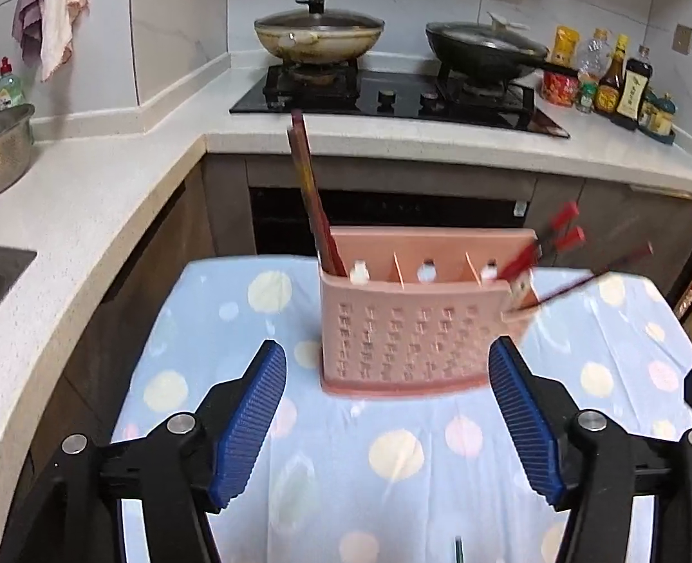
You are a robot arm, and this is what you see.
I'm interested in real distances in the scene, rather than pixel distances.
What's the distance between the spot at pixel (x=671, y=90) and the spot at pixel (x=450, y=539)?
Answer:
1384 millimeters.
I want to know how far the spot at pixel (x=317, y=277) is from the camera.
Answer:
455 millimeters.
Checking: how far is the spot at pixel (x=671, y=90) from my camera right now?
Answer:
840 millimeters.
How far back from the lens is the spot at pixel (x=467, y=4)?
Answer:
945 millimeters.
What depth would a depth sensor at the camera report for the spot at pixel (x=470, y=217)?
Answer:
800 millimeters.
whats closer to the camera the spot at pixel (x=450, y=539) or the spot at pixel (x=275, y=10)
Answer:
The spot at pixel (x=450, y=539).
